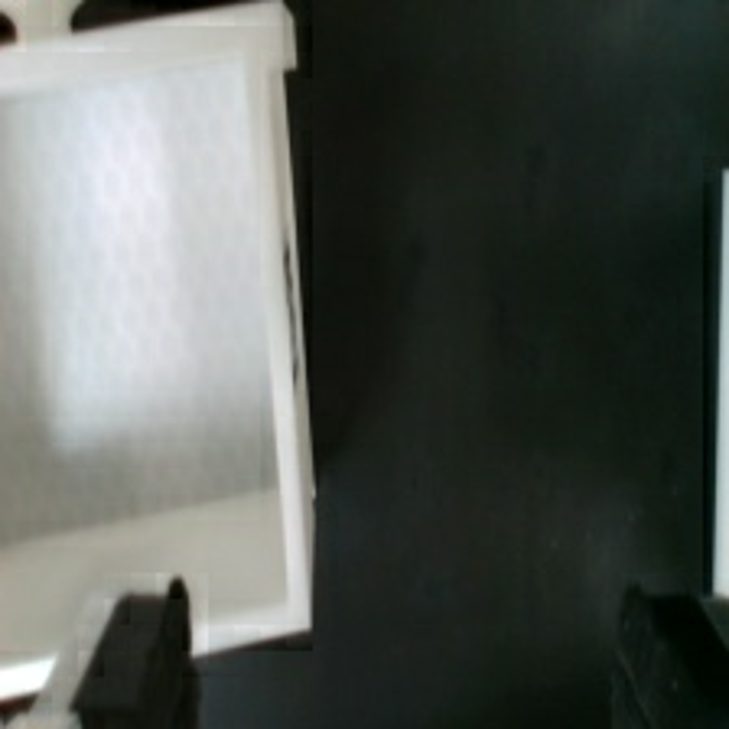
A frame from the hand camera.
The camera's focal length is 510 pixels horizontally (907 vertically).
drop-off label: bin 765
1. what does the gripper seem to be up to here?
maybe reaching toward an open container
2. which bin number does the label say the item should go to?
it should go to bin 765.
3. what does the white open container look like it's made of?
it looks like smooth white plastic, though it could be painted.
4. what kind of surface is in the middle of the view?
it's a dark, nearly black flat surface.
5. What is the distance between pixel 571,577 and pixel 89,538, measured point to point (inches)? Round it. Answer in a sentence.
Pixel 89,538 lies at a distance from pixel 571,577 of about 6 inches.
